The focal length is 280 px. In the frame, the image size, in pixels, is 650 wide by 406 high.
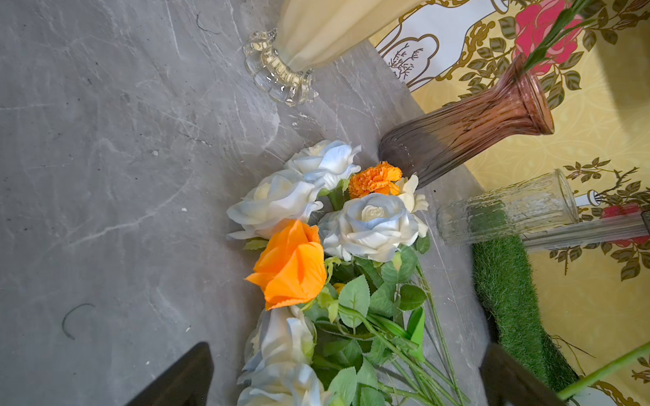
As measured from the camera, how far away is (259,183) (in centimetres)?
27.6

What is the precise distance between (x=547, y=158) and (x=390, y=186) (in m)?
0.54

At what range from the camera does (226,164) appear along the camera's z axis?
0.28 m

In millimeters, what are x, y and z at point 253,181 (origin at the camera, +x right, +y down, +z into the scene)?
(-73, -21, 293)

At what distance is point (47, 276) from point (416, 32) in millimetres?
605

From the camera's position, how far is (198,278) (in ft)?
0.78

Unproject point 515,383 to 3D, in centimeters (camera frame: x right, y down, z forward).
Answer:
(5.3, 4.7, 7.2)

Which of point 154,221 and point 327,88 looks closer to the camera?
point 154,221

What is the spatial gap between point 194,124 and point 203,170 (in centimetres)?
4.3

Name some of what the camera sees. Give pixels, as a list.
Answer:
- clear glass vase (508, 216)

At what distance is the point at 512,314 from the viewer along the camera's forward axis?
54.0 centimetres

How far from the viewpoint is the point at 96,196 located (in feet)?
0.69

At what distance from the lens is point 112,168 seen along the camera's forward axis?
0.727ft

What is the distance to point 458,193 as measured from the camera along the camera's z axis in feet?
2.00

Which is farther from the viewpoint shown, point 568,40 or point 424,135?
point 568,40

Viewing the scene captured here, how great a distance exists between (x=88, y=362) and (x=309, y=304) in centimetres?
14.6

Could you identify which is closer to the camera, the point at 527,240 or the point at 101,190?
the point at 101,190

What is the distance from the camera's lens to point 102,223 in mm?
209
